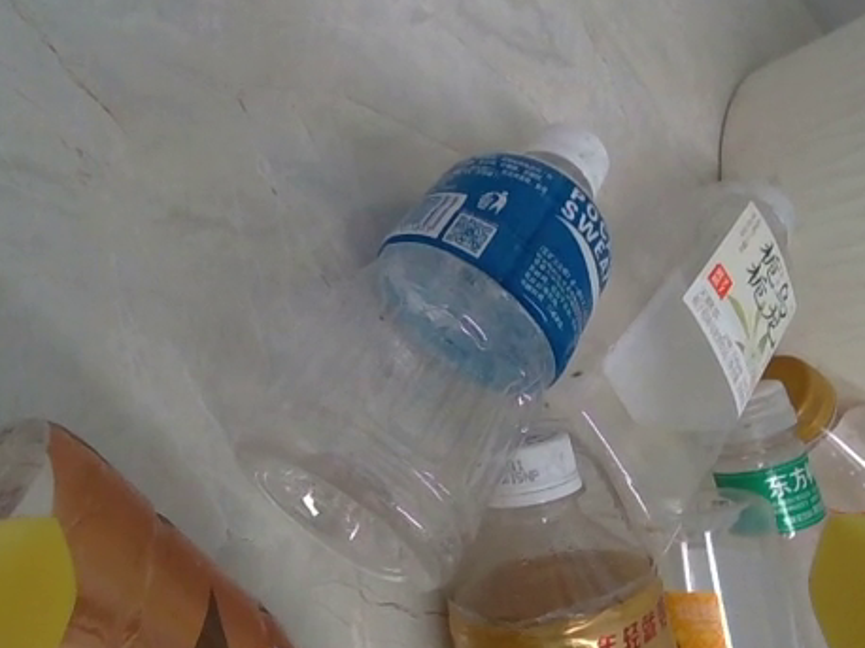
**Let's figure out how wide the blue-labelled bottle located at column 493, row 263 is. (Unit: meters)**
Maybe 0.070 m.

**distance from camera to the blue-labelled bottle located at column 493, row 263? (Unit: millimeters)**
Looks like 203 mm.

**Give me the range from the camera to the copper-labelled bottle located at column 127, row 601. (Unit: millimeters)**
It's 127 mm away.

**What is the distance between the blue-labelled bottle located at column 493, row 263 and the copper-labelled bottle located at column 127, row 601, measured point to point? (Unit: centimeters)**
Roughly 11.8 cm in a straight line.

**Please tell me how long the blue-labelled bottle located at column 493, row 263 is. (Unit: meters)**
close to 0.155 m

